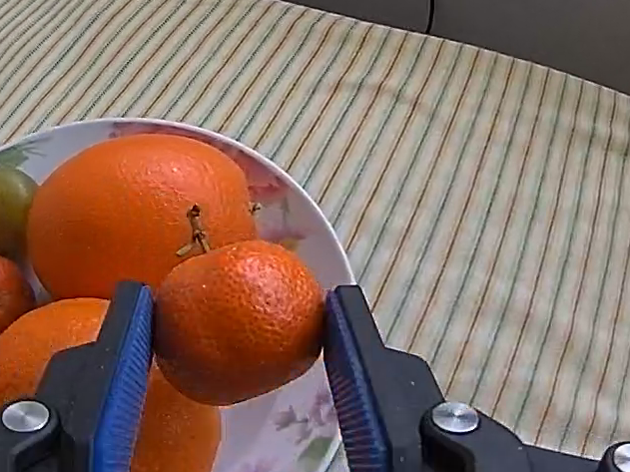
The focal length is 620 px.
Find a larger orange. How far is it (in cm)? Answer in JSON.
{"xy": [107, 220], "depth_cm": 17.6}
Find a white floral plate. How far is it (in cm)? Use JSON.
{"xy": [279, 440], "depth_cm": 16.8}
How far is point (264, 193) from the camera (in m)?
0.223
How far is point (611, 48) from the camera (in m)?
0.392
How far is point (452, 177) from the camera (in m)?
0.251
